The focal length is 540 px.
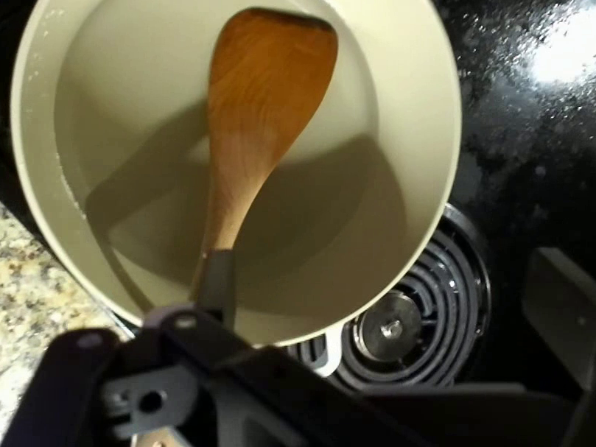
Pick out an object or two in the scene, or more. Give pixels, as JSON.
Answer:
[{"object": "shallow clear liquid", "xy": [140, 57]}]

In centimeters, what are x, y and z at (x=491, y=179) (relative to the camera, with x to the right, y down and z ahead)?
(17.5, -4.0, 49.6)

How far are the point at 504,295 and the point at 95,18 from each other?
421 mm

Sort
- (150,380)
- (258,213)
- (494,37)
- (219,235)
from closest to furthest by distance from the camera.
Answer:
1. (150,380)
2. (219,235)
3. (258,213)
4. (494,37)

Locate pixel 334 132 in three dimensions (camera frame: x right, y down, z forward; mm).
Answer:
(27, -68, 408)

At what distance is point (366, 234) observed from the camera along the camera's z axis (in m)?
0.379

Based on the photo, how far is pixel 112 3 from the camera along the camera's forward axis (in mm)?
327

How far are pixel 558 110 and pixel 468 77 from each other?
0.343 feet

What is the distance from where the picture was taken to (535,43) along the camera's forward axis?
0.488 metres

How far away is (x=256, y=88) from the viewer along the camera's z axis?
362 mm

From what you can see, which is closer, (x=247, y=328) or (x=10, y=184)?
(x=247, y=328)

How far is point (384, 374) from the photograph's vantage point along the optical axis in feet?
1.560

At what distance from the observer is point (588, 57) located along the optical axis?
511 millimetres

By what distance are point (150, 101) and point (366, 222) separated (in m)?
0.170

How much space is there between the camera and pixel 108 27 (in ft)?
1.093

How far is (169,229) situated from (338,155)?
0.138 metres

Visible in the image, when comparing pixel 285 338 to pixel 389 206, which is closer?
pixel 285 338

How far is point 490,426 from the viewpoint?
88 mm
